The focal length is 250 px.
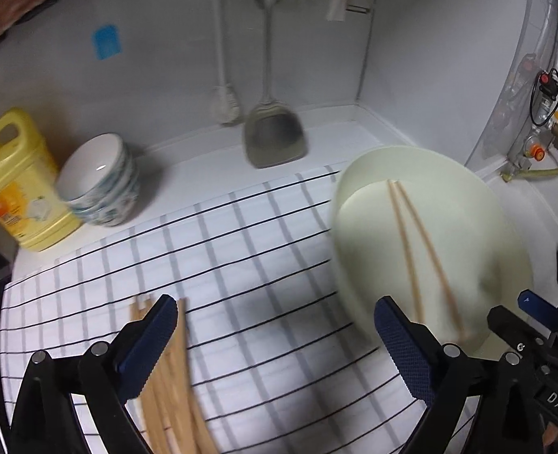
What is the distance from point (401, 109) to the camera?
372 millimetres

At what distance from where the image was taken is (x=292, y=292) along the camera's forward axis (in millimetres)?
262

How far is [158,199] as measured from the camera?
0.341 metres

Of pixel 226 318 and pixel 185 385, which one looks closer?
pixel 185 385

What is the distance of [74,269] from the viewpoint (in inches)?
9.89

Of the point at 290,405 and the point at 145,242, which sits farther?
the point at 145,242

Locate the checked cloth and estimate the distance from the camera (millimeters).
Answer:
(256, 248), 292 millimeters

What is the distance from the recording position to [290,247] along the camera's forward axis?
295 mm

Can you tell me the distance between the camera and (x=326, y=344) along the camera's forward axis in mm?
230

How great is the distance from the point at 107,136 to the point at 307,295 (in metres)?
0.334

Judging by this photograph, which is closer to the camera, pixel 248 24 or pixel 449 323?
pixel 449 323

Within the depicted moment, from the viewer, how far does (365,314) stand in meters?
0.187

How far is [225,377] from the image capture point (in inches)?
8.11

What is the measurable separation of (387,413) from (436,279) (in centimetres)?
15.9

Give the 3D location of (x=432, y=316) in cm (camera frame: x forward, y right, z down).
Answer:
(22.0, 16.6, 9.6)

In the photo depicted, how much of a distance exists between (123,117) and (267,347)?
1.179 feet

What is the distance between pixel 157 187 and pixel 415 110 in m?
0.445

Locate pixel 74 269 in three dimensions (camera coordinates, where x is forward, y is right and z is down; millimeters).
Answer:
(251, -279, 58)
